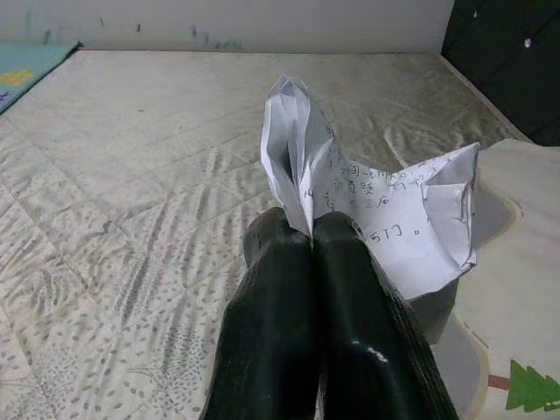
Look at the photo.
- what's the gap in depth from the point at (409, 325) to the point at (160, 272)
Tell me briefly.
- Something like 18.2 in.
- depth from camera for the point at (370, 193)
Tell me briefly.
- The point at (370, 193) sits about 5.1 in away.
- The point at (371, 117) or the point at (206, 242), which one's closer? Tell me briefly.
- It's the point at (206, 242).
